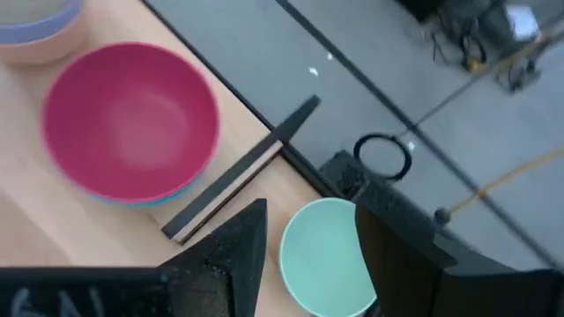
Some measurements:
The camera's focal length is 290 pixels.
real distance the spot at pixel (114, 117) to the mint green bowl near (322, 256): 31 cm
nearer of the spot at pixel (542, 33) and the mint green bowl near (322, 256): The mint green bowl near (322, 256)
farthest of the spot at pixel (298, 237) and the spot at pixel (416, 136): The spot at pixel (416, 136)
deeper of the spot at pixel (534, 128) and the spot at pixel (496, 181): The spot at pixel (534, 128)
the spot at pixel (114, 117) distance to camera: 30 cm
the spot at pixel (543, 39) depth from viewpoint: 201 cm
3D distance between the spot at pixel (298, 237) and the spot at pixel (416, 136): 156 cm
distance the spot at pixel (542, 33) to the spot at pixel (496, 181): 119 cm
